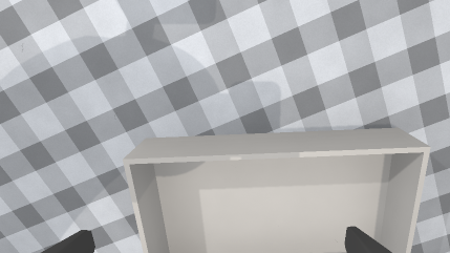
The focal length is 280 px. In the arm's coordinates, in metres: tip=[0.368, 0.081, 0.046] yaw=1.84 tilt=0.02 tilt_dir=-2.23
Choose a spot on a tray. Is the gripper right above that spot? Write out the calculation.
Tray: at (271, 208)
Spot straight below the gripper: (237, 133)
Error right in the image: about 0.025 m
Error up in the image: about -0.062 m
Image right, in the arm's axes = (cos(yaw), sin(yaw)) = (cos(1.84), sin(1.84)) = (-0.266, 0.964)
Image up, in the arm's axes = (-sin(yaw), cos(yaw)) = (-0.964, -0.266)
Move = error right * image right + error up * image up = 0.025 * (-0.266, 0.964) + (-0.062) * (-0.964, -0.266) = (0.053, 0.041) m
Target = tip + move = (0.368, 0.081) + (0.053, 0.041) = (0.421, 0.122) m
Distance to move = sqrt(0.053^2 + 0.041^2) = 0.067 m
Lined up (within 0.02 m)? 0.067 >= 0.02, so no
